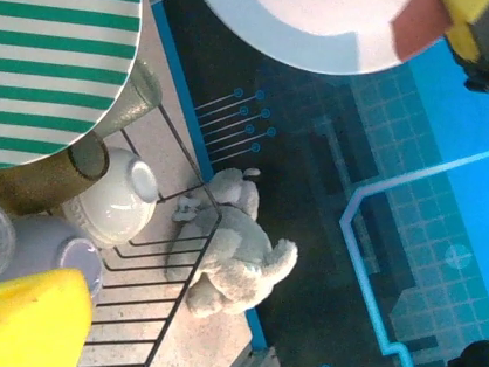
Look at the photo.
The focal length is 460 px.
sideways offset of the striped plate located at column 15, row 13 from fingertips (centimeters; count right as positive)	-20.0
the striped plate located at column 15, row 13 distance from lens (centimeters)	30.0
